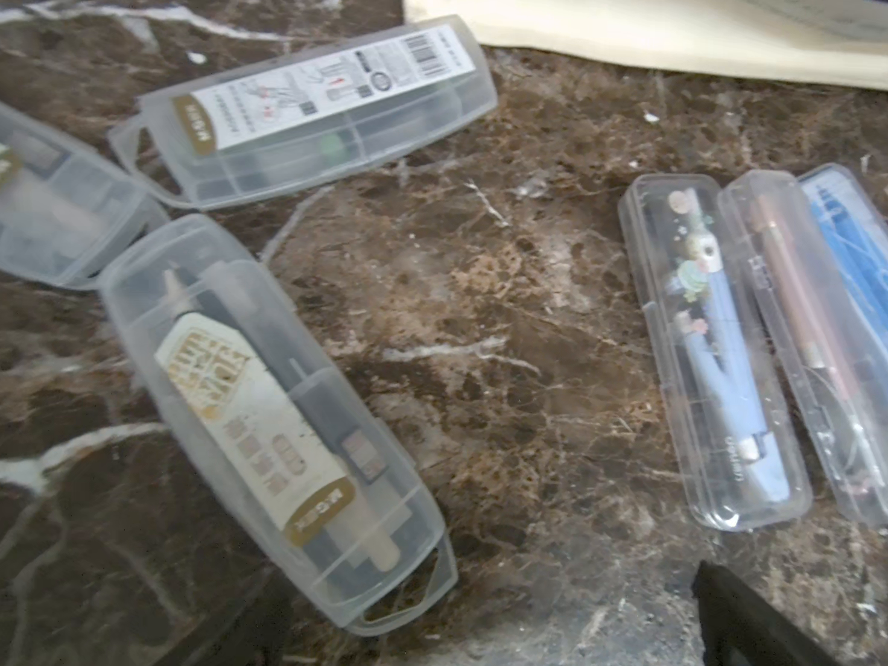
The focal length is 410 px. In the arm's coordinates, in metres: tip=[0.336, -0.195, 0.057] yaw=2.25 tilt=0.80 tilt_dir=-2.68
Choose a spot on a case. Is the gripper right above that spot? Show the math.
Case: pixel (743, 470)
Spot straight below the gripper: (462, 560)
Gap right in the picture ≈ 0.102 m
Gap up in the picture ≈ 0.027 m
Picture right, in the arm's axes = (cos(yaw), sin(yaw)) = (cos(2.25), sin(2.25)) = (-0.628, 0.778)
Picture up, in the arm's axes = (-sin(yaw), cos(yaw)) = (-0.778, -0.628)
Move = gap right × picture right + gap up × picture up = 0.102 × (-0.628, 0.778) + 0.027 × (-0.778, -0.628) = (-0.085, 0.062) m
New position = tip + move = (0.336, -0.195) + (-0.085, 0.062) = (0.251, -0.133) m
Length of the move = √((-0.085)² + 0.062²) = 0.105 m
Lined up (within 0.02 m)? 0.105 ≥ 0.02, so no
